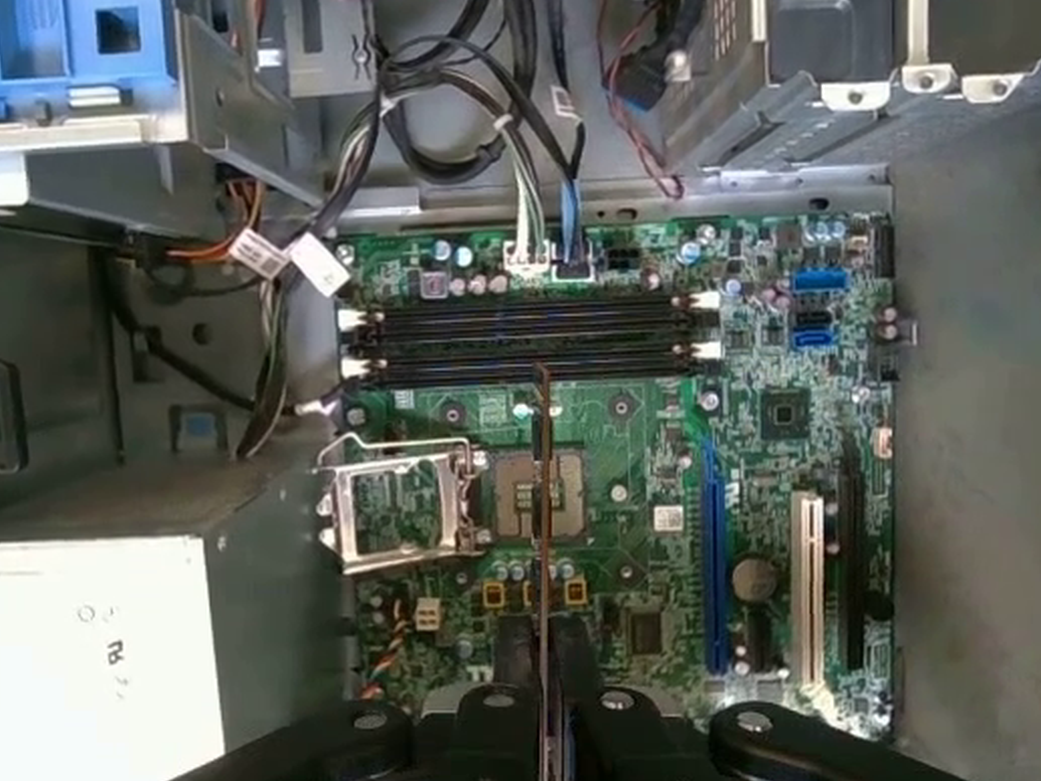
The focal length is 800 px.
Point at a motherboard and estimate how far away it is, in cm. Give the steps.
Pixel: (717, 353)
Opposite edges: (369, 462), (890, 477)
Apparent size = sqrt((890 - 369)**2 + (477 - 462)**2) = 521 px
Actual size ~ 23.1 cm
Distance = focal length * actual size / apparent size = 800 * 23.1 / 521 = 35.5 cm
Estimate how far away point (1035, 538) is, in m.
0.264
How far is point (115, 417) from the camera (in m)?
0.369
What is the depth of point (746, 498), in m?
0.356
